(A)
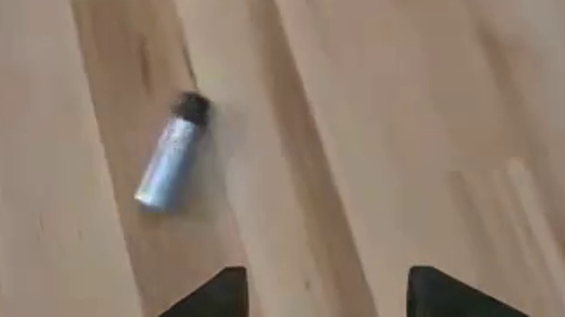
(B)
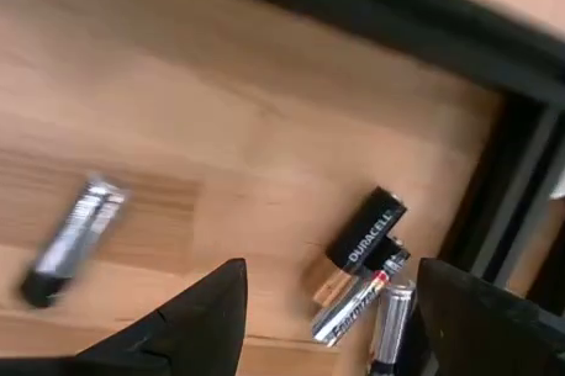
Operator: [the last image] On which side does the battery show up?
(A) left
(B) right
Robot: B
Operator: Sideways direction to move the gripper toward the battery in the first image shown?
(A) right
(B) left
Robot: B
